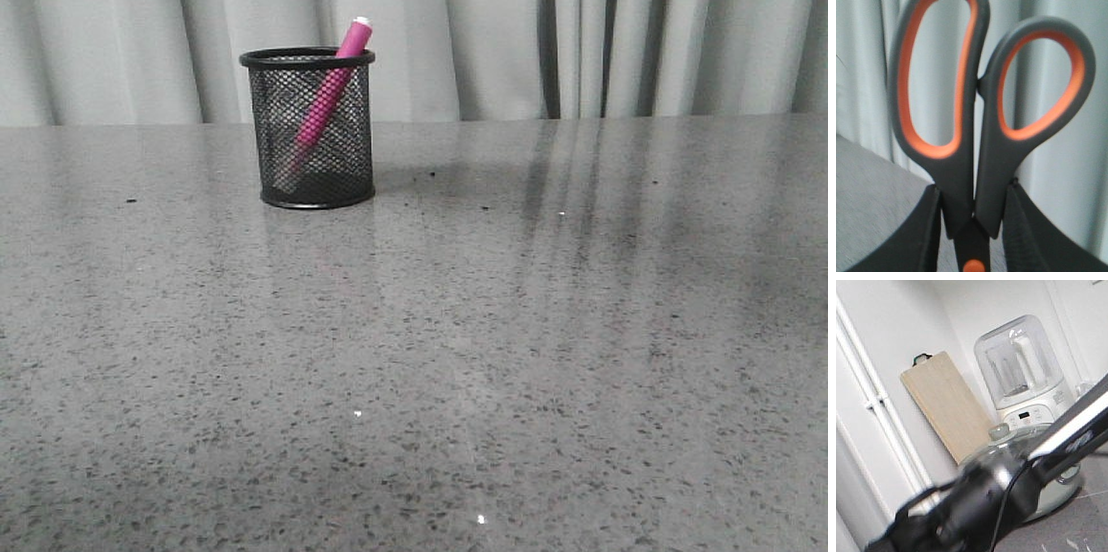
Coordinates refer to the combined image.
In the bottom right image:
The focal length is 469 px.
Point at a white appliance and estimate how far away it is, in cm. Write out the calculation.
Location: (1026, 374)
Opposite edges: (989, 388), (1057, 360)
Size in the image = sqrt((1057 - 989)^2 + (388 - 360)^2) = 74 px
True size: about 20.4 cm
Depth = focal length * true size / size in the image = 469 * 20.4 / 74 = 129.3 cm
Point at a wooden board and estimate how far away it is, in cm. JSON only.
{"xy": [945, 400], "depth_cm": 130.1}
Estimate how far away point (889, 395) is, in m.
1.126
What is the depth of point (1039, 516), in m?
0.948
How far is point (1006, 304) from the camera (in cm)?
143.0
